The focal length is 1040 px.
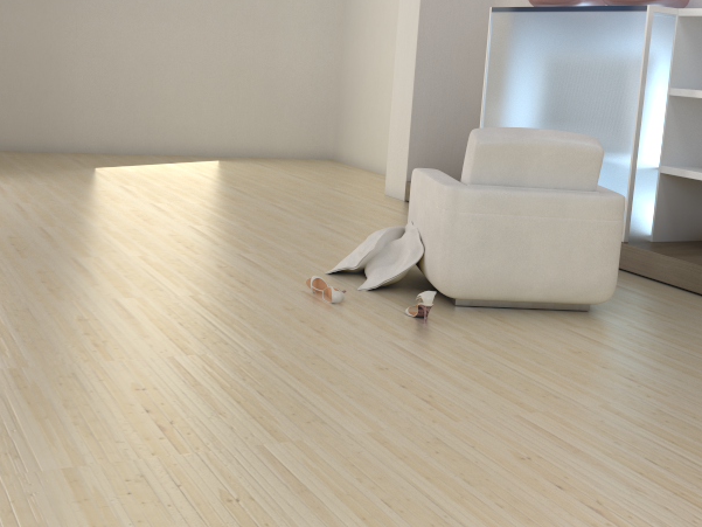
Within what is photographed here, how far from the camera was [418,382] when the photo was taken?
370 centimetres

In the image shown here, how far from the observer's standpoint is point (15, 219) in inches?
251

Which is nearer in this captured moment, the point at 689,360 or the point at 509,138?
the point at 689,360

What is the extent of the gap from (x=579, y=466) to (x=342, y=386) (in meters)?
0.93

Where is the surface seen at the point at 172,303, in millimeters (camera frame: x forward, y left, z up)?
(4599, 779, -171)

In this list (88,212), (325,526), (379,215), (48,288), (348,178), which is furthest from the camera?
(348,178)

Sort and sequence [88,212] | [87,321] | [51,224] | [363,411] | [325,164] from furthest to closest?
1. [325,164]
2. [88,212]
3. [51,224]
4. [87,321]
5. [363,411]

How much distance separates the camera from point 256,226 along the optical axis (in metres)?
6.74

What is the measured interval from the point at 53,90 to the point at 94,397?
725cm

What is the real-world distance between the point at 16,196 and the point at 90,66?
320 cm

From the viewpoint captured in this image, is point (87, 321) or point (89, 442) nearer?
point (89, 442)

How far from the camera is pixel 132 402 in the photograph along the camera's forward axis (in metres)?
3.32

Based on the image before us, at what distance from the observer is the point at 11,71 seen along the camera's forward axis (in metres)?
9.79

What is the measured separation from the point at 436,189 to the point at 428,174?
0.94 feet

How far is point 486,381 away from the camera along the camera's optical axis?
3768 millimetres

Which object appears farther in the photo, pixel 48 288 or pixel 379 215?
pixel 379 215

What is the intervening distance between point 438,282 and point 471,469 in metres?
1.94

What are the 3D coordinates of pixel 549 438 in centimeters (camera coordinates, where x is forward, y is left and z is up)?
(323, -62, -54)

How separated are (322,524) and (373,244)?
2.89m

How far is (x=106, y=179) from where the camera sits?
333 inches

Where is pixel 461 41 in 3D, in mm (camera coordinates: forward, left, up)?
(8359, -907, 1815)

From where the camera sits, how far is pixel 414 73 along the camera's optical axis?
8.24 meters

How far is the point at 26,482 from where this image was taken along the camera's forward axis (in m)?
2.70
